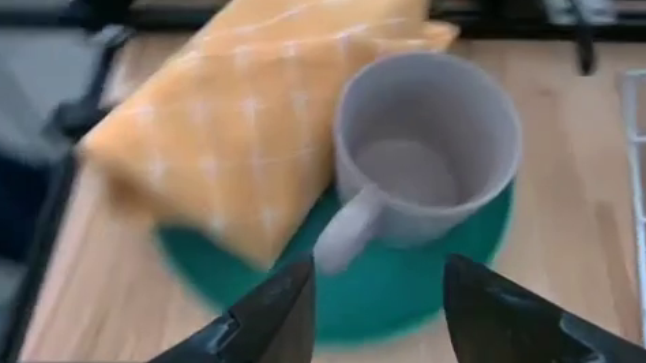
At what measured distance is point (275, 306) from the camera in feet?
0.244

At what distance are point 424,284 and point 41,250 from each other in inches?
11.26

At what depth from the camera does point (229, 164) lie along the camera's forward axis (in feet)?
0.892

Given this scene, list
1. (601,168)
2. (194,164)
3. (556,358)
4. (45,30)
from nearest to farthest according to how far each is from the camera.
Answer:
(556,358) → (194,164) → (601,168) → (45,30)

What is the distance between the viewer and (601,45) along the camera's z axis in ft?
1.279

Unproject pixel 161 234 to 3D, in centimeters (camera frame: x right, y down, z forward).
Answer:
(-10.5, 3.4, 29.1)

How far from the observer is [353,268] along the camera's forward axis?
1.022ft

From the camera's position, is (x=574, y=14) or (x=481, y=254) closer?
(x=481, y=254)

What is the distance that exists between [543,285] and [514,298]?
26.0 centimetres

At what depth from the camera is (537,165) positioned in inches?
13.46

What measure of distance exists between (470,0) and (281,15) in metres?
0.194

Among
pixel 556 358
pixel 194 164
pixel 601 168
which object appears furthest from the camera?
pixel 601 168

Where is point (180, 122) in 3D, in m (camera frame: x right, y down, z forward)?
(-0.083, -0.035, 0.264)

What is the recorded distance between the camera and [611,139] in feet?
1.137

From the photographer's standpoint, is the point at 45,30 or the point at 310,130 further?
the point at 45,30

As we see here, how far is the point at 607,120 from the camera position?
1.164 ft

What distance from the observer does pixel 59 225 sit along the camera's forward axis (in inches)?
13.69

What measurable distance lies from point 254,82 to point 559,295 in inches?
9.86

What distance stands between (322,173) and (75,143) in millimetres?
217

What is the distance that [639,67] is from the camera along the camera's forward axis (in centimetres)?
37.7

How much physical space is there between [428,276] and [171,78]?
21.1cm

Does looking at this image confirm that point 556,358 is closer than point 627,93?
Yes

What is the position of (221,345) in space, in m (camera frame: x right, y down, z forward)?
(-0.014, 0.023, 0.062)
